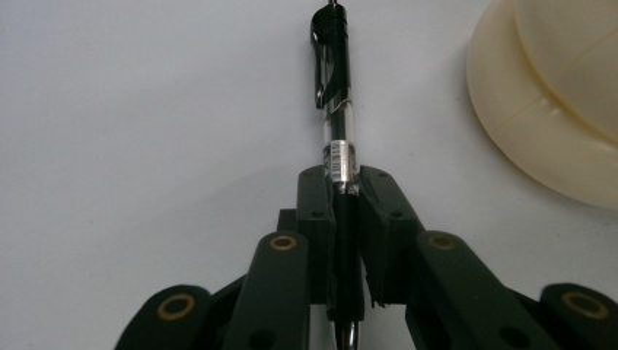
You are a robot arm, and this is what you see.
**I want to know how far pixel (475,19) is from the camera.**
15.0 centimetres

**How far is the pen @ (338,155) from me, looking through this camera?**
9.6 centimetres

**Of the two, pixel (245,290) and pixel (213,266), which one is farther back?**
pixel (213,266)

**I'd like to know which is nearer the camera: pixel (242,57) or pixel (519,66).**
pixel (519,66)

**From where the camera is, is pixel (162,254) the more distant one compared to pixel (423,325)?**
yep

